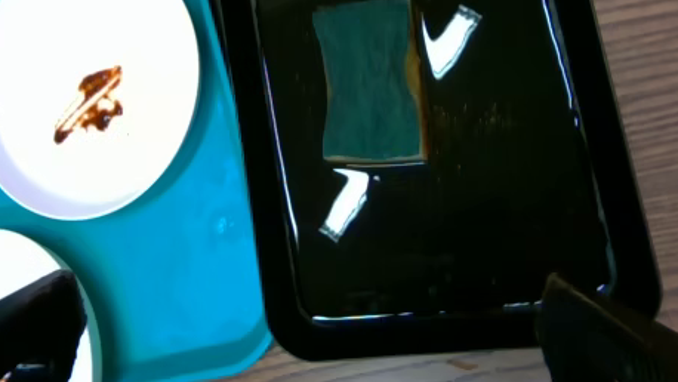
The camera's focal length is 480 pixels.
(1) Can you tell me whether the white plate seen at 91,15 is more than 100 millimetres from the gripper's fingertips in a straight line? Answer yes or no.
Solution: yes
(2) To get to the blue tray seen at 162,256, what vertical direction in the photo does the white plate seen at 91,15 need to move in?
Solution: down
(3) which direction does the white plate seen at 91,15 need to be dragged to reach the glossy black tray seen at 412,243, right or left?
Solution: right
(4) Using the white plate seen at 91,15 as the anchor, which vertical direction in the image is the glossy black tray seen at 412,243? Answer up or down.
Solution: down
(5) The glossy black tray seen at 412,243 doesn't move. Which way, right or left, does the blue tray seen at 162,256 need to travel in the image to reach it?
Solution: right
